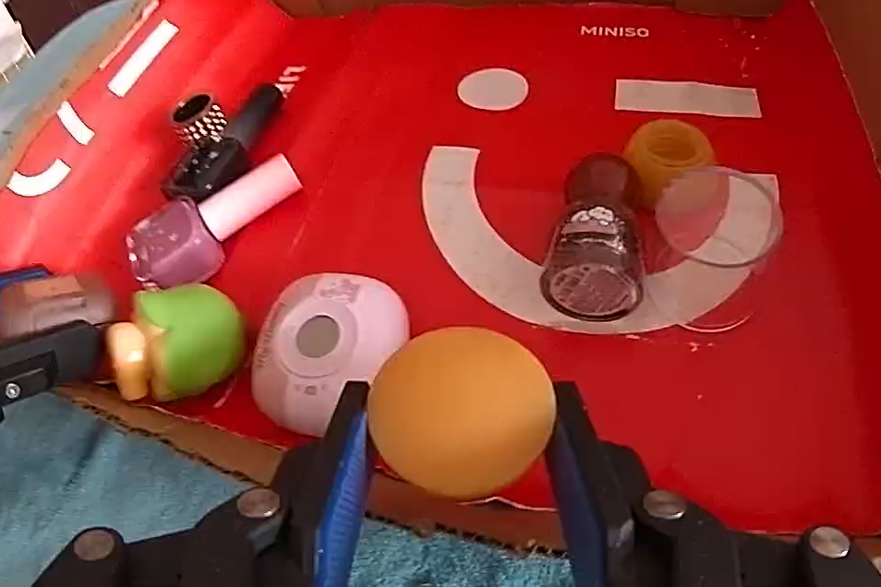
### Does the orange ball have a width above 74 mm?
Nope.

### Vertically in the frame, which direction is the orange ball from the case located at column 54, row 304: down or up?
down

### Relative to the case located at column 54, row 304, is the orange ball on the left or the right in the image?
right

